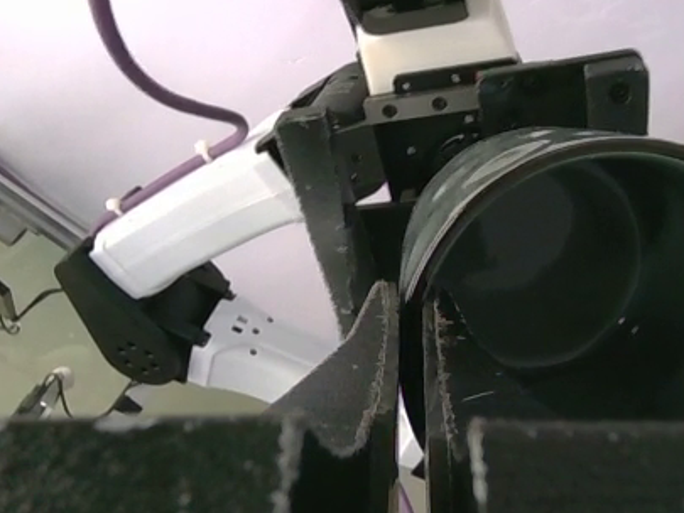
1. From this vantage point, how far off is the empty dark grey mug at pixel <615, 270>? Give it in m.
About 0.186 m
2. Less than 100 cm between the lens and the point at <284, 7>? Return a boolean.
True
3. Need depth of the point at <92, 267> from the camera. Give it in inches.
About 18.7 in
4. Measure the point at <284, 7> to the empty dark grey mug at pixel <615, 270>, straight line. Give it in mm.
About 591 mm
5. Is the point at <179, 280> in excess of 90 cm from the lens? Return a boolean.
False
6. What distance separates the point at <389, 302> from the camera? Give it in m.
About 0.129 m
